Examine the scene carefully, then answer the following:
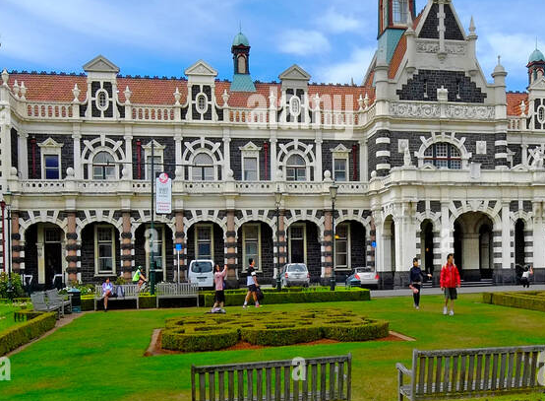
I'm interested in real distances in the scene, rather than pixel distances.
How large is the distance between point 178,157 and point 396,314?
22.3 meters

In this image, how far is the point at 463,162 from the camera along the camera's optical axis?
132ft

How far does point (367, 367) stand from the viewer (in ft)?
41.8

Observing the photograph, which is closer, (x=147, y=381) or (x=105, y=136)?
(x=147, y=381)

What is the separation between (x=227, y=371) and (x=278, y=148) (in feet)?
110

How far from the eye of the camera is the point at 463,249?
40.9m

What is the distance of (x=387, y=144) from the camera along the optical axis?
129 ft

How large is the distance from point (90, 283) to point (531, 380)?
1303 inches

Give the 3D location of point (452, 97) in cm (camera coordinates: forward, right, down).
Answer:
(4042, 1188, -686)

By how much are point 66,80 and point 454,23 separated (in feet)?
85.8

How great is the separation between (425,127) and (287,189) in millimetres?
9768

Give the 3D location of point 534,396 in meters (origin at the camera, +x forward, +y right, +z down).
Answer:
(8.72, 3.65, 2.70)

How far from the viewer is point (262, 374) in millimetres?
8971

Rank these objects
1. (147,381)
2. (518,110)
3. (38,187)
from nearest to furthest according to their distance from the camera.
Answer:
1. (147,381)
2. (38,187)
3. (518,110)

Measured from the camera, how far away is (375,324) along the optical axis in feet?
54.9

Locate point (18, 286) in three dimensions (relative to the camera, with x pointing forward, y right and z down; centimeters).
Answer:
(3356, -1318, 437)

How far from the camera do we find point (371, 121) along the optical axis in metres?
40.3

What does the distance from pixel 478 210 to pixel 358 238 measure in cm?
866

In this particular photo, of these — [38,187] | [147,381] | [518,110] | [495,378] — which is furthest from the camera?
[518,110]

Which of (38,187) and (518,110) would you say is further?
(518,110)

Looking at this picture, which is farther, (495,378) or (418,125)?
(418,125)

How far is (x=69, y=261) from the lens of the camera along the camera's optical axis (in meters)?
37.4

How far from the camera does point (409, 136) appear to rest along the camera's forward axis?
39577 millimetres
